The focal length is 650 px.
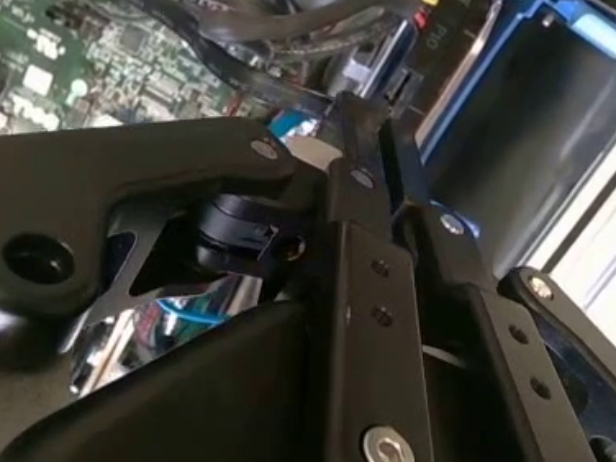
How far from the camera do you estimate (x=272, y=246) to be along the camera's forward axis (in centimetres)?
11.3

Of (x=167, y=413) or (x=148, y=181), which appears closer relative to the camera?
(x=167, y=413)

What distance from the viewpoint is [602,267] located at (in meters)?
0.357

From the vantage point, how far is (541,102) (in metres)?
0.251

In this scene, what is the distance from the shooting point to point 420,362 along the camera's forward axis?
3.24 inches

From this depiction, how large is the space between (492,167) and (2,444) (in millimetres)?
234

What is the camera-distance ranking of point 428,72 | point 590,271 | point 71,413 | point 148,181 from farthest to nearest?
point 590,271 → point 428,72 → point 148,181 → point 71,413

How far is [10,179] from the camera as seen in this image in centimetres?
8.0

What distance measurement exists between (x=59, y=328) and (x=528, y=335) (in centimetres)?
6.3

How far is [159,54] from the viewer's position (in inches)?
13.03

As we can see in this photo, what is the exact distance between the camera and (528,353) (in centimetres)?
9.1

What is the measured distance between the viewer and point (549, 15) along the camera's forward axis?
20.0 cm

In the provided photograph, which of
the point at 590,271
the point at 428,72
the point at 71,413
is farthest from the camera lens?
the point at 590,271

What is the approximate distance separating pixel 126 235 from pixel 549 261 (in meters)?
0.139

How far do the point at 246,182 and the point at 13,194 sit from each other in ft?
0.120

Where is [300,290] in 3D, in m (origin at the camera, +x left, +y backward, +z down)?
(0.001, -0.102, 0.009)

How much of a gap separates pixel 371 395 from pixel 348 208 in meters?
0.043

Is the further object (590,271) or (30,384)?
(590,271)

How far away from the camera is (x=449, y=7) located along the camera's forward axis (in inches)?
6.84

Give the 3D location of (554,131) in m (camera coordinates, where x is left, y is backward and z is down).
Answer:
(-0.088, -0.224, -0.035)

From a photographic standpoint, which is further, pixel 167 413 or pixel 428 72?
pixel 428 72

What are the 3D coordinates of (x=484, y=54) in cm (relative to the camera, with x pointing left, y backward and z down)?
(-6.0, -21.3, -6.0)
